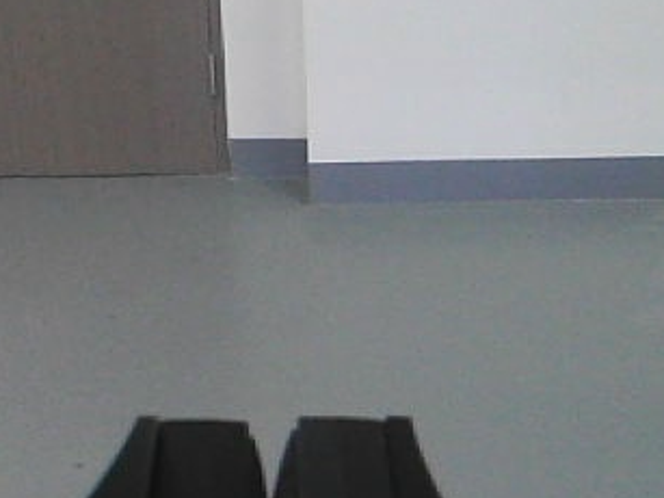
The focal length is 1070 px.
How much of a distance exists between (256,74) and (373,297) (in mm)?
906

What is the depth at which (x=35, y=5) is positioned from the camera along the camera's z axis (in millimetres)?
2805

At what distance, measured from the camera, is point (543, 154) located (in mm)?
2699

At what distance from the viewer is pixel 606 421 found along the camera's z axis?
5.845ft

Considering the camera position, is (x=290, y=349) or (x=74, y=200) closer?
(x=290, y=349)

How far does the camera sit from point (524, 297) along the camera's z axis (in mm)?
2216

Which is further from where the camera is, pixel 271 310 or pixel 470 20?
pixel 470 20

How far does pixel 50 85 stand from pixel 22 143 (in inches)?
7.71

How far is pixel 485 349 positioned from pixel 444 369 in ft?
0.361

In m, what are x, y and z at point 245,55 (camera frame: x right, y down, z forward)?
(-0.233, -0.521, 2.852)

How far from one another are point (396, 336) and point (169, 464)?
76.86 inches

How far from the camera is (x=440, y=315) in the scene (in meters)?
2.152

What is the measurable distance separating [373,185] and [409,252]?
13.83 inches

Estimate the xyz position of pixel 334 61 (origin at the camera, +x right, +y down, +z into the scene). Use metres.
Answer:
(0.005, -0.460, 2.617)

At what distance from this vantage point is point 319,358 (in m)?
2.000

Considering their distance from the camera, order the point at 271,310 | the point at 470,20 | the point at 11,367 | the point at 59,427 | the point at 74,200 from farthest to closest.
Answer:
the point at 74,200, the point at 470,20, the point at 271,310, the point at 11,367, the point at 59,427

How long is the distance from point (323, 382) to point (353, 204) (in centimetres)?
89.1

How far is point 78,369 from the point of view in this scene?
198.7 centimetres

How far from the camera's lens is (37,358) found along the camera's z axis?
2028 mm

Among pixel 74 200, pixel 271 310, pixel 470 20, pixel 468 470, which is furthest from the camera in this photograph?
pixel 74 200

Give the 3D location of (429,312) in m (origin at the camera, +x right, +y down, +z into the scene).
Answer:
(0.194, 0.128, 2.163)

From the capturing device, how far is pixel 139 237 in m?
2.568

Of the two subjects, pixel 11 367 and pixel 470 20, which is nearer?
pixel 11 367
